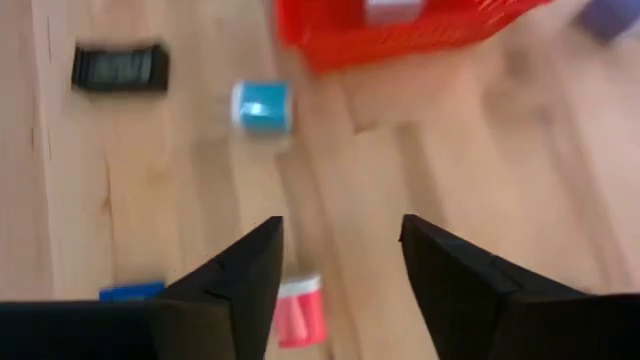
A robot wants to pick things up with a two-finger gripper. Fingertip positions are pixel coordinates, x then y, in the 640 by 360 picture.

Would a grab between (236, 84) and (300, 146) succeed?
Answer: Yes

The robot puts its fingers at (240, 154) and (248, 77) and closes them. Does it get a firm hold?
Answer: Yes

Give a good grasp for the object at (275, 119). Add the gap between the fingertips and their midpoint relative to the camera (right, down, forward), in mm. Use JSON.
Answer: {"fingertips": [[253, 149], [263, 81]], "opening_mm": 49, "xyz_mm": [-41, -42, 224]}

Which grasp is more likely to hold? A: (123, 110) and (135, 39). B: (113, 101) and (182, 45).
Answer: A

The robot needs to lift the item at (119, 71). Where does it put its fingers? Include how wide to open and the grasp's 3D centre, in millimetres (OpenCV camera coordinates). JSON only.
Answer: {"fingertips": [[122, 110], [129, 38]], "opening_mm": 56, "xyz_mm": [-141, -76, 239]}

